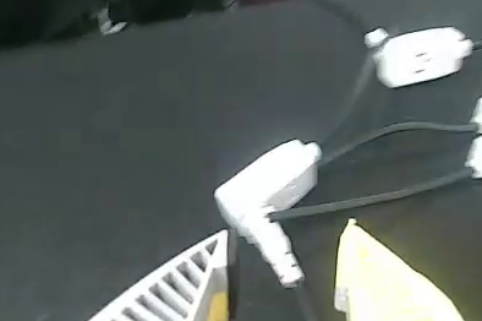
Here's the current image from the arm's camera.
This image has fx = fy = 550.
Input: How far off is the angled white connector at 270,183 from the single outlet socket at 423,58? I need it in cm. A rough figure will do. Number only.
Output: 16
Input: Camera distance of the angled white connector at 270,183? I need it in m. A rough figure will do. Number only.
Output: 0.29
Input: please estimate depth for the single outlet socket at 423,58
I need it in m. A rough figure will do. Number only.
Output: 0.37
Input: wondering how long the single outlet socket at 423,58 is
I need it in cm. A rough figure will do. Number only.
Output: 7
